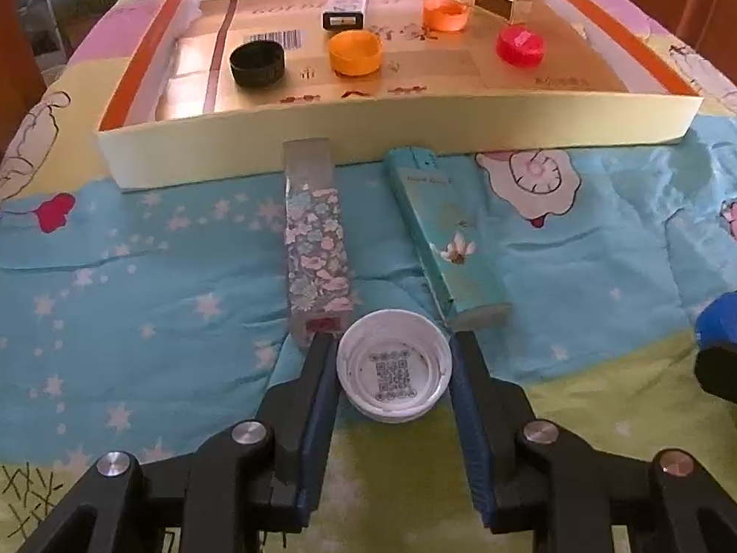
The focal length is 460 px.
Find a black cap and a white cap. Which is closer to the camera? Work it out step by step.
Black cap: pixel (258, 62), depth ~ 22.3 cm
White cap: pixel (394, 357), depth ~ 11.8 cm
Depths: 11.8 < 22.3
Answer: white cap
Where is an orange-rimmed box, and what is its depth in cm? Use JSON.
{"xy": [176, 122], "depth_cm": 15.5}
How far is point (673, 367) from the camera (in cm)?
13.5
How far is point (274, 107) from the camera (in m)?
0.162
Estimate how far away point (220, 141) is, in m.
0.166
